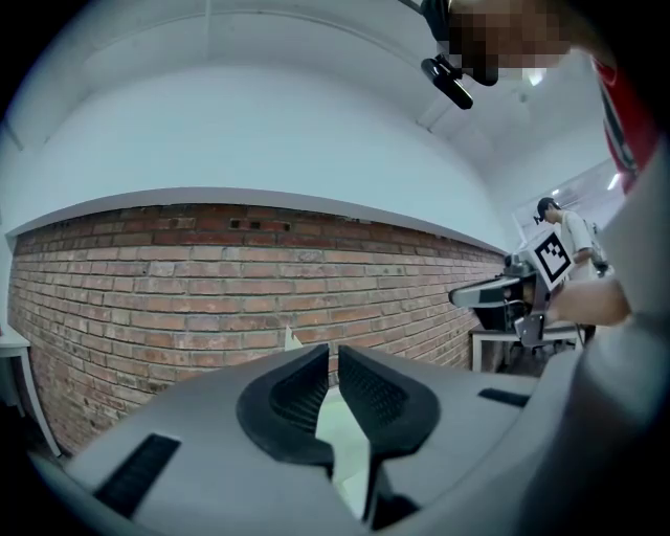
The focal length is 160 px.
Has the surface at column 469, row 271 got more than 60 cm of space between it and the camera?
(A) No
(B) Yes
(B) Yes
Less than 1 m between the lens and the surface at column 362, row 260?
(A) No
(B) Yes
(B) Yes
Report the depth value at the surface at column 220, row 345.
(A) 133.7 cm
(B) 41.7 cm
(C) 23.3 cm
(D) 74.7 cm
(B) 41.7 cm
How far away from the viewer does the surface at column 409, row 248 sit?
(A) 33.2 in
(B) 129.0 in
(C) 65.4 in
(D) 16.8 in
(A) 33.2 in
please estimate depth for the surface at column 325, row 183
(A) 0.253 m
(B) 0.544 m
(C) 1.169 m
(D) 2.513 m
(B) 0.544 m
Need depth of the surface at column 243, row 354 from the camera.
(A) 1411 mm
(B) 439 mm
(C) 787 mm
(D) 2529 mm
(B) 439 mm
